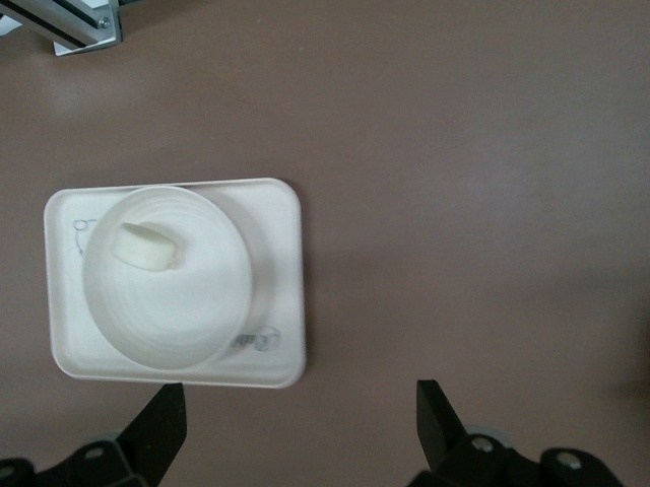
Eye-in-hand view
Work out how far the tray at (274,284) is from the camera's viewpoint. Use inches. 16.4 in
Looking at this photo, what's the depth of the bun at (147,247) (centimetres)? 40.3 cm
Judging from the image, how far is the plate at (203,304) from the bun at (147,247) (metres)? 0.085 m
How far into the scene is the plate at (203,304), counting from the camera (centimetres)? 43.2 cm
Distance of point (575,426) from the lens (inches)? 14.6 in
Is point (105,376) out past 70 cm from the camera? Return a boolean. False
